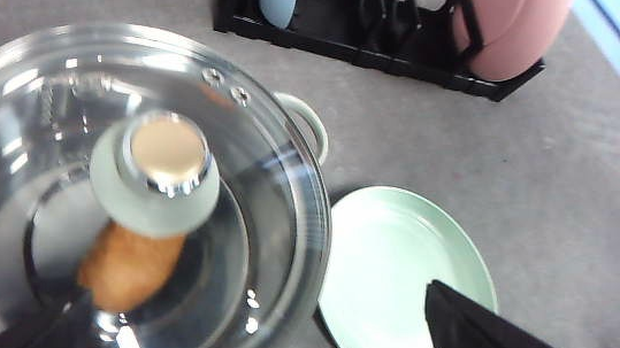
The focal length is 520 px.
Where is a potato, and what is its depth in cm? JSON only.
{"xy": [125, 264], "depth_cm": 32.7}
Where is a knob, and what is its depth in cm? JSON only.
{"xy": [157, 172], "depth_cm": 26.1}
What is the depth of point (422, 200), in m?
0.555
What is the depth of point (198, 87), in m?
0.363
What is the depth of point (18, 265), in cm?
36.1
